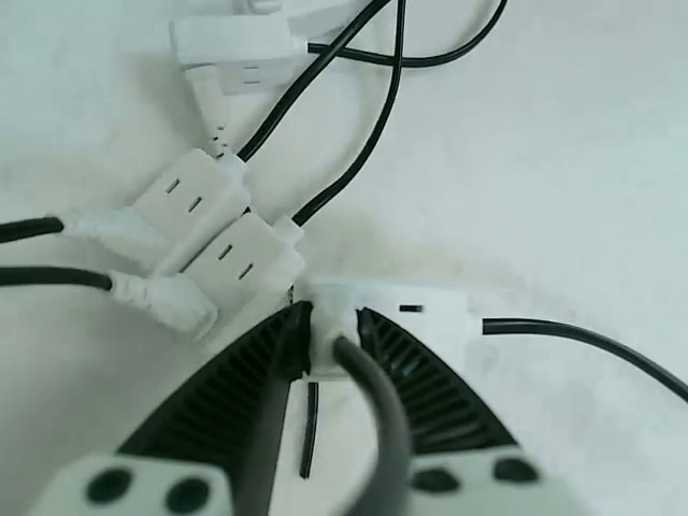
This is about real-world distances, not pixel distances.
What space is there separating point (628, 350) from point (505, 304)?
0.05m

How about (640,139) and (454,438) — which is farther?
(640,139)

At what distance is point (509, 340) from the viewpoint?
0.20 m

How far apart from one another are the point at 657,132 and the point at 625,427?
5.79 inches

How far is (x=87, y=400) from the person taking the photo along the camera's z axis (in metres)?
0.18

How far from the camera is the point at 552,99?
0.24m

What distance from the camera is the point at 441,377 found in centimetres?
10.3

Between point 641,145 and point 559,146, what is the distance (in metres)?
0.04

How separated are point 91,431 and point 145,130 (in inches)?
4.83

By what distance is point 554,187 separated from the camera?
0.751ft

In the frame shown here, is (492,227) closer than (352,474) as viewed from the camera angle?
No

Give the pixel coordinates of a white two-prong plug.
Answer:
[403, 318]

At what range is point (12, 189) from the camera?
196mm

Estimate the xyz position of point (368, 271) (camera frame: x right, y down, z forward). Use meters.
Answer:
(0.005, 0.005, 0.205)

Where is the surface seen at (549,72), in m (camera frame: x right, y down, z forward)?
(0.099, -0.095, 0.249)

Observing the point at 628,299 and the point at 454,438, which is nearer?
the point at 454,438

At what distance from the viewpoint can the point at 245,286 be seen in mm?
180

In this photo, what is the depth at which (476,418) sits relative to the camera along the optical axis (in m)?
0.09
